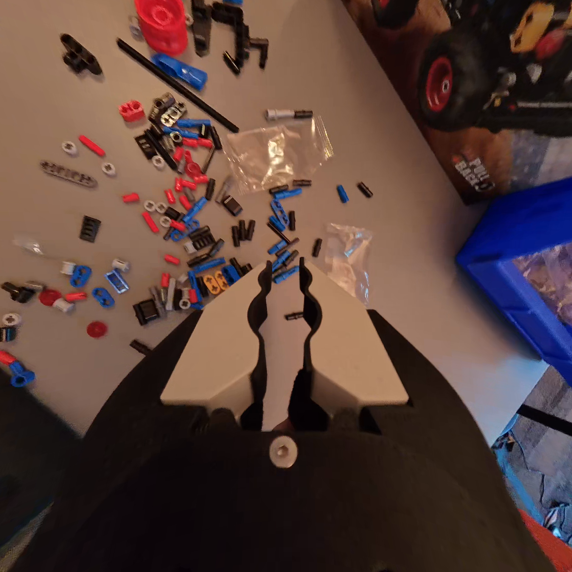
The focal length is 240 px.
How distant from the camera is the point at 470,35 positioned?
6.56 inches

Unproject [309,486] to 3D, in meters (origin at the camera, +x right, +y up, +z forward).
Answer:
(0.004, -0.037, 0.045)

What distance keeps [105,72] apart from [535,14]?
27.4cm

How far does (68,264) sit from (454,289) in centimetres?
33.3

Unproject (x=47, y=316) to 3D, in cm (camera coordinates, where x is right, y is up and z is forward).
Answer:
(-15.8, -2.0, 15.9)

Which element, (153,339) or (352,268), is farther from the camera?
(352,268)

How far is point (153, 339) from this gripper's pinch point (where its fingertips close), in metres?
0.114

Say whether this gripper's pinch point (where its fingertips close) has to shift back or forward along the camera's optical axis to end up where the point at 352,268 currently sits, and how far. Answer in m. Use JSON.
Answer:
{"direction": "forward", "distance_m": 0.066}

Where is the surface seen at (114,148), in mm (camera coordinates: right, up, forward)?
(-121, 97, 169)

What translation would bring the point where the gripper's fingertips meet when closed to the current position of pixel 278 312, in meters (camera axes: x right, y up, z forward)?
(-0.006, -0.038, 0.050)

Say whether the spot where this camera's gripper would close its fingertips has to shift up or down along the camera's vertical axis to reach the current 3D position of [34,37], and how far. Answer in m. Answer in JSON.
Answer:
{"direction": "up", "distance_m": 0.147}

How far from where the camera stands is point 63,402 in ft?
0.530

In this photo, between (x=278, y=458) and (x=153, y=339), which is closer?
(x=278, y=458)

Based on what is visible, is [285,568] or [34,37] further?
[34,37]

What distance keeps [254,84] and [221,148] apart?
6.3 centimetres

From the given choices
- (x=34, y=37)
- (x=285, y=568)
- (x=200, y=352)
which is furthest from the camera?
(x=34, y=37)

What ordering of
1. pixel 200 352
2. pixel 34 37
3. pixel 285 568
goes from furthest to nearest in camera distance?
1. pixel 34 37
2. pixel 200 352
3. pixel 285 568

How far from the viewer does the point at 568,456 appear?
1.416 meters

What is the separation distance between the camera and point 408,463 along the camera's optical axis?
0.048 meters

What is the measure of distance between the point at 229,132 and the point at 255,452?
0.216m

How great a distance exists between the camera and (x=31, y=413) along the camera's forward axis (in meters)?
0.149

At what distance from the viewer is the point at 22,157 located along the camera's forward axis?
0.155 m

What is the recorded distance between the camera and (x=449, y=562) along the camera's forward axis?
0.037 meters

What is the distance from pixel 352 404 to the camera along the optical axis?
64 millimetres

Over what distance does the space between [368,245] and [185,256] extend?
0.157m

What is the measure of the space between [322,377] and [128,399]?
52 millimetres

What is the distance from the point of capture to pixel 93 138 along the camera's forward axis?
0.166m
